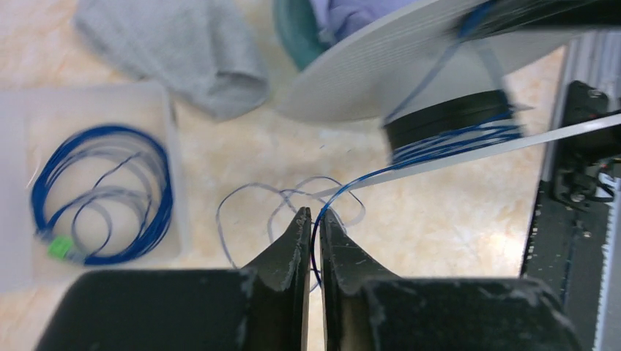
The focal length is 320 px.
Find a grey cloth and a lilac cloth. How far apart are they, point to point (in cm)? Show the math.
Grey cloth: at (179, 43), depth ~ 33.3 cm
Lilac cloth: at (343, 16), depth ~ 35.9 cm
Difference across the image ~ 18.1 cm
Depth difference = 35.9 - 33.3 = 2.6 cm
Straight-line distance = sqrt(difference across the image**2 + depth difference**2) = sqrt(18.1**2 + 2.6**2) = 18.3 cm
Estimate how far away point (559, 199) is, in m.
0.44
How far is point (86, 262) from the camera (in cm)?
29.7
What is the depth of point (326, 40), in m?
0.39
